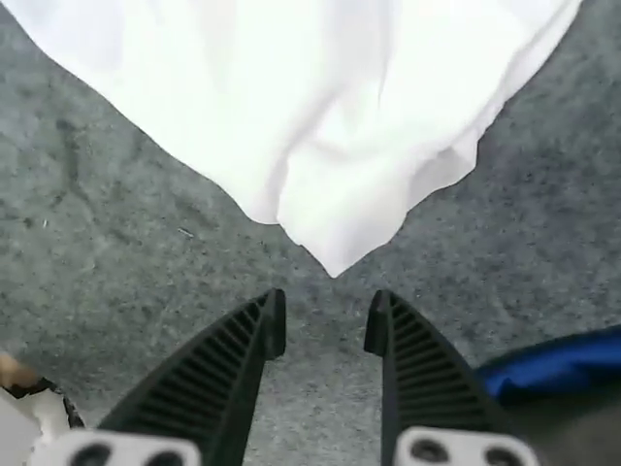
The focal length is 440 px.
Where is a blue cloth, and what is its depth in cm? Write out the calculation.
Location: (553, 365)
Edges: (547, 342), (557, 392)
Apparent size = √((557 − 547)² + (392 − 342)²) = 51 px
Physical size ≈ 2.3 cm
Distance = focal length × physical size ÷ apparent size = 440 × 2.3 ÷ 51 = 19.8 cm
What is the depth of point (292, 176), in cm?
18.0
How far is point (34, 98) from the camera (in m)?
0.172
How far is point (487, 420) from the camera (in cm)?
8.2
